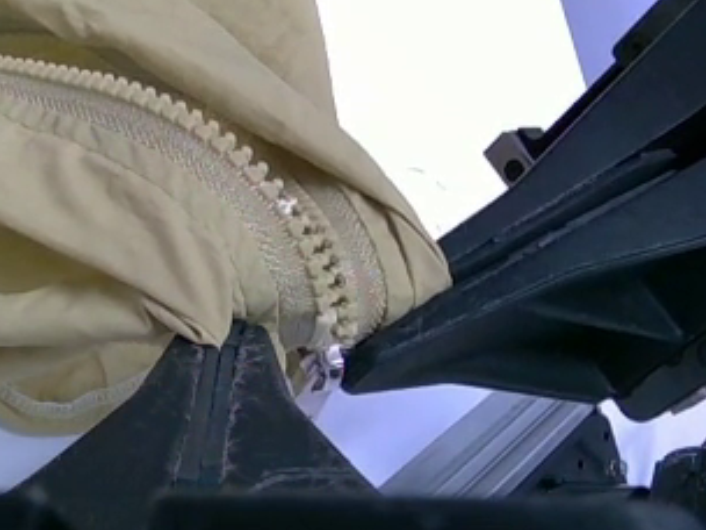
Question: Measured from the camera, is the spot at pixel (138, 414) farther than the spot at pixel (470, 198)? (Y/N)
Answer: N

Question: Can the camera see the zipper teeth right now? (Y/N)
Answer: Y

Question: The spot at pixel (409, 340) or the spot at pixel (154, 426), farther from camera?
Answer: spot at pixel (409, 340)

